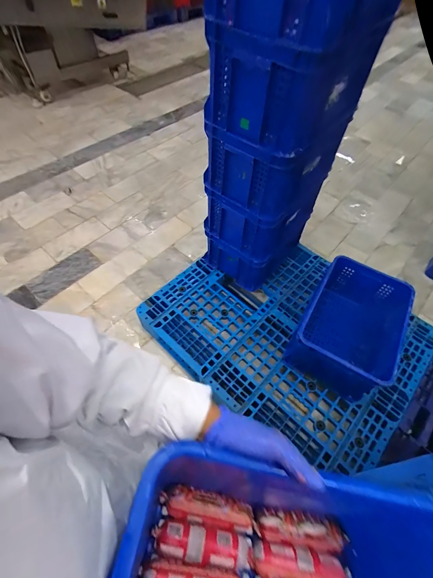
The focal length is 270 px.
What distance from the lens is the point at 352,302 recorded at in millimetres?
1299

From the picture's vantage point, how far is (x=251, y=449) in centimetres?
29.8

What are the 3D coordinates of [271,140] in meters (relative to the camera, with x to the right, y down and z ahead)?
(0.160, -0.428, 0.786)

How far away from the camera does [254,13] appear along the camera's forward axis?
2.247ft

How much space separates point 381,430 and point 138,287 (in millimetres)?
1321

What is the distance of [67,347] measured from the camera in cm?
27.7

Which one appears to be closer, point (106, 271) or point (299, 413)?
point (299, 413)

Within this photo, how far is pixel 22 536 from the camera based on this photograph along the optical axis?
0.167 metres

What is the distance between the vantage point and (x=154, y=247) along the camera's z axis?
5.847 feet

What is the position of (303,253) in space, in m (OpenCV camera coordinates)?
(0.494, -0.205, 1.546)

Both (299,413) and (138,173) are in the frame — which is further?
(138,173)

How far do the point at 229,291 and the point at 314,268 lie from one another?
497 millimetres

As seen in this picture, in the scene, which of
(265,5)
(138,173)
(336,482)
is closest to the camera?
(336,482)

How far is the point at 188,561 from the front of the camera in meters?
0.386

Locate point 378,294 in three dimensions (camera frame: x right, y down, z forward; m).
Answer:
(0.741, 0.027, 1.236)

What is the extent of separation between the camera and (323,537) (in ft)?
1.386

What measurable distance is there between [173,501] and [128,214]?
1.702 m

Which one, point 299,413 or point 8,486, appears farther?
point 299,413

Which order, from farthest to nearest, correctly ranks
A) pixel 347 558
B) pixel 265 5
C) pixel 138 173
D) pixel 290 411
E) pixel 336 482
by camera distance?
pixel 138 173, pixel 290 411, pixel 265 5, pixel 347 558, pixel 336 482

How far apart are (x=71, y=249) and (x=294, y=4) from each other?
1.518 m

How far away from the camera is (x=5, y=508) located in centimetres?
15.7

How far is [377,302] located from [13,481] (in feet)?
4.505

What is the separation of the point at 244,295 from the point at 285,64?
3.282 feet
